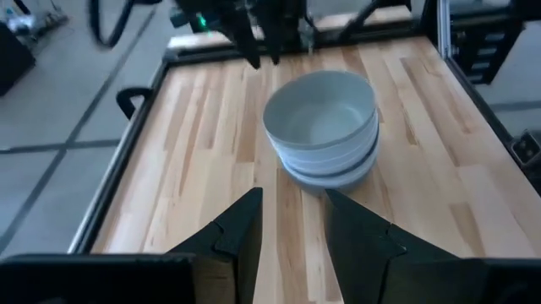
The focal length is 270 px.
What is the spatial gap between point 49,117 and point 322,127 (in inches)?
104.09

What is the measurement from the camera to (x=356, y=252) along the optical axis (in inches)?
2.95

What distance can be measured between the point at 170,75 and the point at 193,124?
24.5 centimetres

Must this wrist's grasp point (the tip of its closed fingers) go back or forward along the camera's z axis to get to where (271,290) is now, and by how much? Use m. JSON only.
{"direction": "forward", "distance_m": 0.273}

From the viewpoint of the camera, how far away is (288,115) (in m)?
0.43

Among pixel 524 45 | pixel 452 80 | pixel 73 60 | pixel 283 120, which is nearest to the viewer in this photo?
pixel 283 120

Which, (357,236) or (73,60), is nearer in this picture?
(357,236)

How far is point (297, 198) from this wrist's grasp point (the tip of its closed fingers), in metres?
0.37

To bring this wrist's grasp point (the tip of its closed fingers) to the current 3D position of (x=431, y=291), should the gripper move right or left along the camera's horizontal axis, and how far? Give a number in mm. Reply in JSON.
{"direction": "right", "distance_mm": 17}

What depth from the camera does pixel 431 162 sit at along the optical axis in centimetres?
47.9

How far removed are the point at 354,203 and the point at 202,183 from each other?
0.46 m

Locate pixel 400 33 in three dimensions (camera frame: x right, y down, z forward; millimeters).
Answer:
(347, -327, 737)

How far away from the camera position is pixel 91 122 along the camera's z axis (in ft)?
6.93

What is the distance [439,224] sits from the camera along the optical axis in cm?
40.9

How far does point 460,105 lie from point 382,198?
0.943 feet

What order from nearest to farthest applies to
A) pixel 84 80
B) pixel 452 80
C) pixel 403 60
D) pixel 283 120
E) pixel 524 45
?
pixel 283 120 → pixel 452 80 → pixel 403 60 → pixel 524 45 → pixel 84 80

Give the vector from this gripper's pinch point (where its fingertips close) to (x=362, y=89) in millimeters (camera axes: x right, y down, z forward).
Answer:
(117, -111, 277)

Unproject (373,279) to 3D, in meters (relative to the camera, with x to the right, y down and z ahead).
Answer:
(0.025, 0.031, 0.066)

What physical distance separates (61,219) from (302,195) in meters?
1.68

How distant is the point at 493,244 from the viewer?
0.38 metres

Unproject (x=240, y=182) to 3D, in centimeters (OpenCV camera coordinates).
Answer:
(-5.9, 5.3, 50.7)

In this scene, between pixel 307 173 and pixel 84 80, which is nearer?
pixel 307 173

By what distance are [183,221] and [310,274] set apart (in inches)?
9.10

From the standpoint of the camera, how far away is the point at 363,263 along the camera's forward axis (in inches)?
2.81

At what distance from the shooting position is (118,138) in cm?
194.7

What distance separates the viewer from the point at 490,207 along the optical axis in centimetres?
41.4
